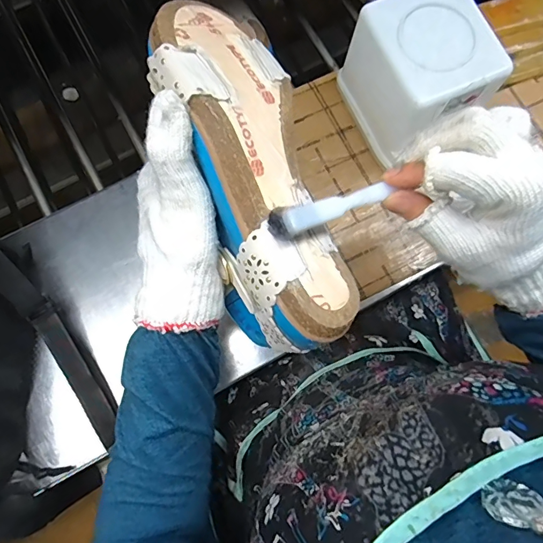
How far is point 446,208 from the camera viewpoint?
25.3 cm

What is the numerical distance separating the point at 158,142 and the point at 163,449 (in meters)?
0.19

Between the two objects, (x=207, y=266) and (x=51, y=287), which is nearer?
(x=207, y=266)

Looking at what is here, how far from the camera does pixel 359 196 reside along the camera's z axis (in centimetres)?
24.9

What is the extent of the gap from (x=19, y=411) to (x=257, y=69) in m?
0.35

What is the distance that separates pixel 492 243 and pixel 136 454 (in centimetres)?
25.7

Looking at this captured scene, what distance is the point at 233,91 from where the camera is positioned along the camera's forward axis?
0.24m

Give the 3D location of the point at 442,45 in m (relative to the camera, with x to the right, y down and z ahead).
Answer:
(0.144, -0.190, 0.359)

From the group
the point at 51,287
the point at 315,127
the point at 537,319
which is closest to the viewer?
the point at 537,319

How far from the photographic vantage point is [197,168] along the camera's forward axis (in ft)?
0.80

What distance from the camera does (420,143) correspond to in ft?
0.83

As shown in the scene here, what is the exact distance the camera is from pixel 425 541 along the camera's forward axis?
16.7 cm

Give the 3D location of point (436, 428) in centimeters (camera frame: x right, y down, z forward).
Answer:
(7.9, 7.5, 20.5)

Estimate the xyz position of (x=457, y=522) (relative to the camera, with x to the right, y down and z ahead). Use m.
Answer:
(0.073, 0.099, 0.170)

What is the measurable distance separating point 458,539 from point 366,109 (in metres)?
0.38

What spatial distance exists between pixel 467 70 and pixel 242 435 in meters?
0.37

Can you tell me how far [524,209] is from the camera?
0.23 m

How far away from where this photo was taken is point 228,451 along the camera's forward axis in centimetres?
42.7

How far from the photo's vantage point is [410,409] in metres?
0.21

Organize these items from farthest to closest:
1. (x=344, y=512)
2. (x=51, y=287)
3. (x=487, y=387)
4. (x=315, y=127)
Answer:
(x=315, y=127)
(x=51, y=287)
(x=487, y=387)
(x=344, y=512)

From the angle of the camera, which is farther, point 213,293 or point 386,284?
point 386,284

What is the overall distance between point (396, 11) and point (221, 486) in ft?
1.49
